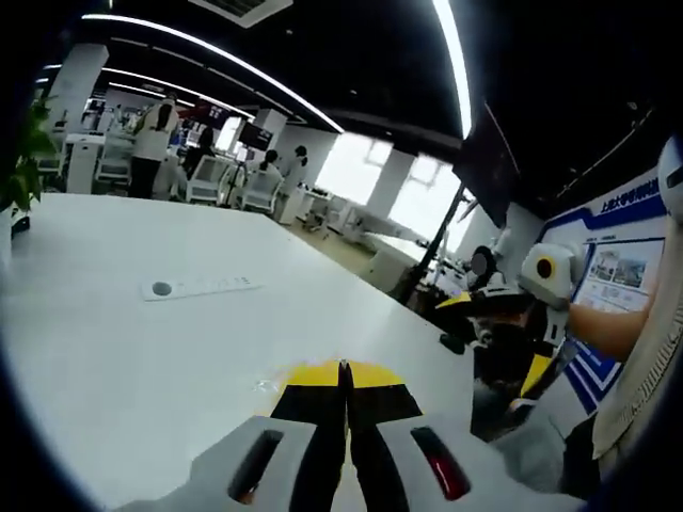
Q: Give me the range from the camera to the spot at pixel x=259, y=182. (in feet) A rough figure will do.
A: 9 feet
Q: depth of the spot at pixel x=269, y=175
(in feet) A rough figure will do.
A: 9 feet
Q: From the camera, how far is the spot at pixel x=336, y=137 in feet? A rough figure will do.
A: 18 feet
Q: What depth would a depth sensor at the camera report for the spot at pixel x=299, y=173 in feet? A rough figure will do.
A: 12 feet
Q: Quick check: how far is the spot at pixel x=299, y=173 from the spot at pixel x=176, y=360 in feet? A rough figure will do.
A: 12 feet
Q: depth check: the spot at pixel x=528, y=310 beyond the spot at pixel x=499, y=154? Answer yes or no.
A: No
